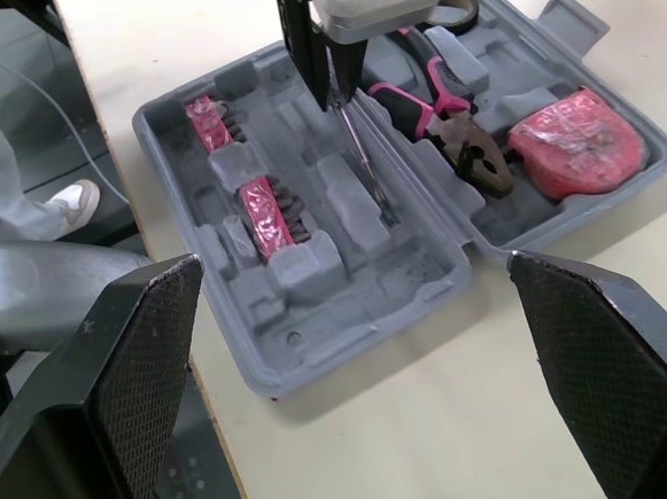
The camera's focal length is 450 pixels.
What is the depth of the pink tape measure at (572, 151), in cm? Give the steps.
Actual size ≈ 6.0 cm
Edge pixels: (532, 178), (624, 118)
Size in pixels = √((624 - 532)² + (178 - 118)²) = 110 px
Distance = focal length · actual size / size in pixels = 450 · 6.0 / 110 = 24.5 cm
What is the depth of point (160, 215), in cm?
26.9
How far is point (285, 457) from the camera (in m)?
0.202
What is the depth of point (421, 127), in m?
0.254
